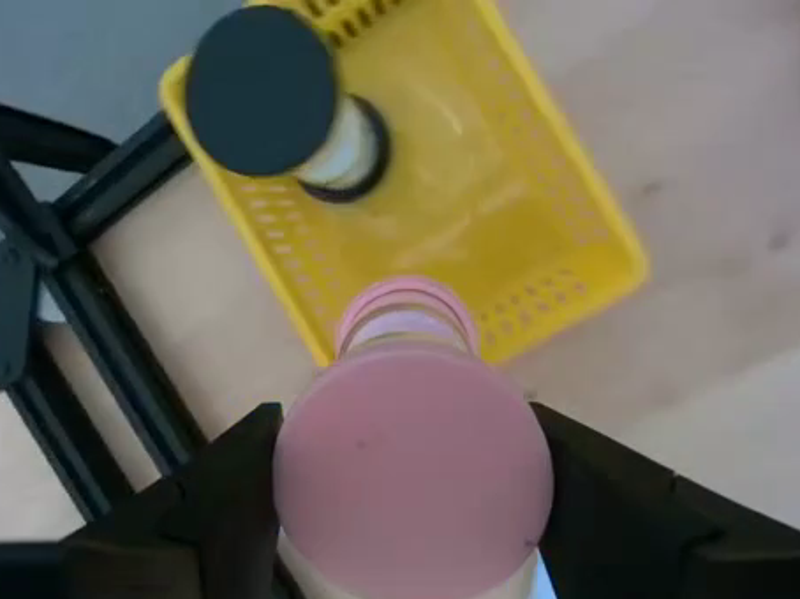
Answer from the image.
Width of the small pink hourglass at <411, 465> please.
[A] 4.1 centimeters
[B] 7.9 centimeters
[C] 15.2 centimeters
[A]
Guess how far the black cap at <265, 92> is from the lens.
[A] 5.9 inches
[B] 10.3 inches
[A]
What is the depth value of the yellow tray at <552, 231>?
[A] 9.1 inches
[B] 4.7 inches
[A]
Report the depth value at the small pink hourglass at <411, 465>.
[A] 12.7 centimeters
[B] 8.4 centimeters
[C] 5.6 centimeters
[B]
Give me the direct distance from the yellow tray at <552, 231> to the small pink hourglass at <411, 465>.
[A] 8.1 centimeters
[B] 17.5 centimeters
[B]
